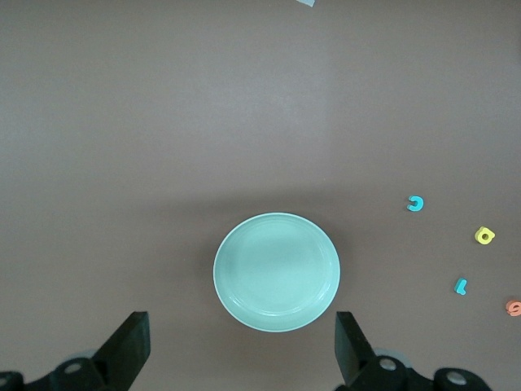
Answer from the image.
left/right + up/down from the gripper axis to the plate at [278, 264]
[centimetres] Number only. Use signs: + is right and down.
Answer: [3.4, 7.3]
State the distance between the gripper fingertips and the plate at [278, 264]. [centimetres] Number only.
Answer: 35.0
